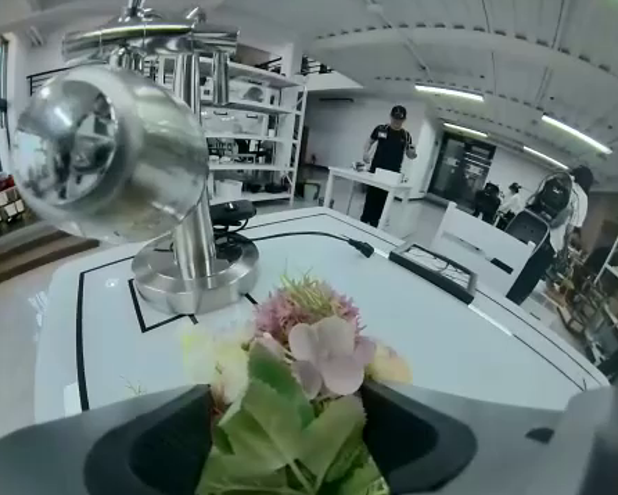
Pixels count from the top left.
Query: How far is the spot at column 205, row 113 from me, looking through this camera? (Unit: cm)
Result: Approximately 215.2 cm.
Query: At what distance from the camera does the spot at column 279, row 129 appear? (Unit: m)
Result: About 3.377 m.
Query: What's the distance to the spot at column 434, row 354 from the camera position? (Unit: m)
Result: Depth: 0.190 m.
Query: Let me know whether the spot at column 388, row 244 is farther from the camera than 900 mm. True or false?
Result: False
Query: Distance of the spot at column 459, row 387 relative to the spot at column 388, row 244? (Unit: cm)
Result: About 30.4 cm apart.
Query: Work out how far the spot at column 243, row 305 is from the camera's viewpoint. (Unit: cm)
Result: 20.3 cm.
